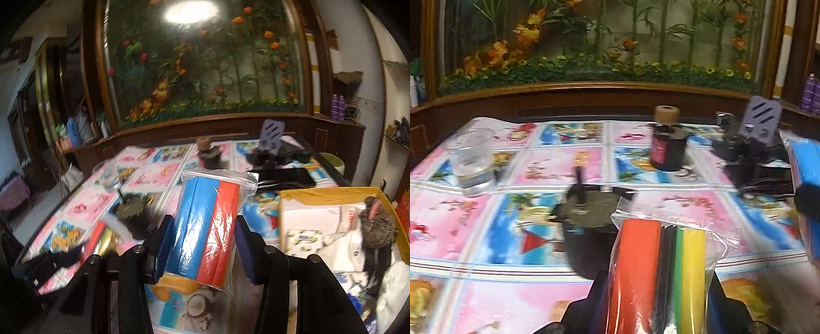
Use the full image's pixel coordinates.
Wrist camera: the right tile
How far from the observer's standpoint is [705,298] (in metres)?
0.096

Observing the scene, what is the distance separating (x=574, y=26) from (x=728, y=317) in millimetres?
1353

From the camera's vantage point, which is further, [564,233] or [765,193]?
[765,193]

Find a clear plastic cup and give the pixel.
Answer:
(473,164)

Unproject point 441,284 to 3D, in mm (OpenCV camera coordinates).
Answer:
(-171, 100, 199)

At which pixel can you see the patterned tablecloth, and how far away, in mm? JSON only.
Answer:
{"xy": [440, 227], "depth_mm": 271}

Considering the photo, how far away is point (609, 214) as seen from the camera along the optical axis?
20.6 cm

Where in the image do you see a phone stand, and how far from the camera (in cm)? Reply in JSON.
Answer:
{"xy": [763, 122], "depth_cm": 39.5}

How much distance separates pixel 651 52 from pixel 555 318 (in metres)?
1.313

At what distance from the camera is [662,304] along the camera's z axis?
0.096m

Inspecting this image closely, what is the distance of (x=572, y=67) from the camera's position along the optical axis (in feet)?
4.173

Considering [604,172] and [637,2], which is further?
[637,2]

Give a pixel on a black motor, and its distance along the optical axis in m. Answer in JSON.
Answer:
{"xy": [588, 236], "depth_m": 0.194}

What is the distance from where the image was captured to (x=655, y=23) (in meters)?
1.212

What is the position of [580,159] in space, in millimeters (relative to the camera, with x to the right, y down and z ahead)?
(-56, -12, 431)

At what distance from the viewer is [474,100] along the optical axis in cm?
119.0

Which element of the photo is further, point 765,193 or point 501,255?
point 765,193

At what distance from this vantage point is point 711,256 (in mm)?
110

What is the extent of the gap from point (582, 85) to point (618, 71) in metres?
0.193

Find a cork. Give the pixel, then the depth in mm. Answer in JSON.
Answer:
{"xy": [666, 115], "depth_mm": 376}

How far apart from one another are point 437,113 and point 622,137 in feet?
3.938

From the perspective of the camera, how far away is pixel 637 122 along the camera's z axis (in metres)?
0.630
